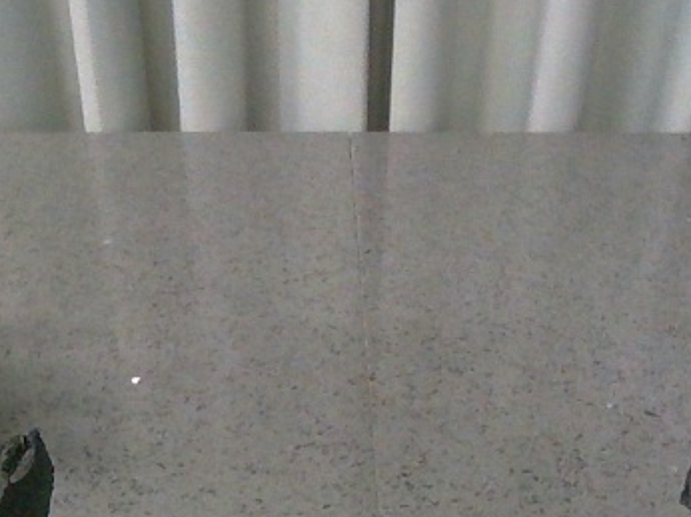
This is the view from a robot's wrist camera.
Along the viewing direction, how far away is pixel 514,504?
Approx. 12.3 inches.
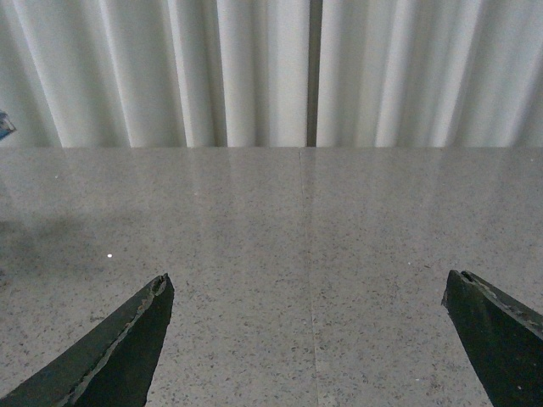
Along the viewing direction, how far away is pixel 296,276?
Approx. 13.5 inches.
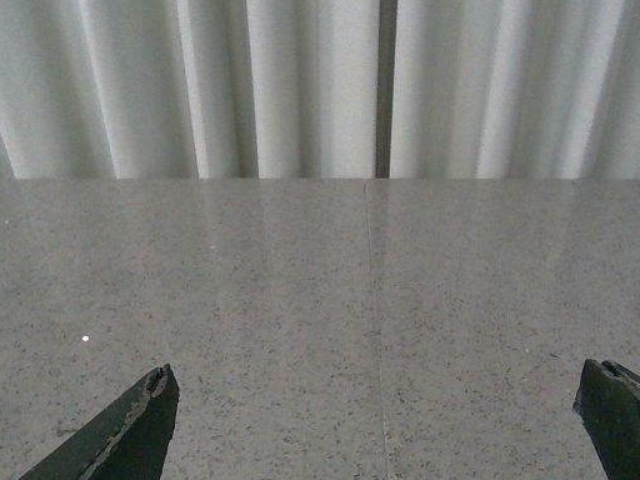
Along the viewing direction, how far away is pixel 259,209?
Approx. 22.9 inches.
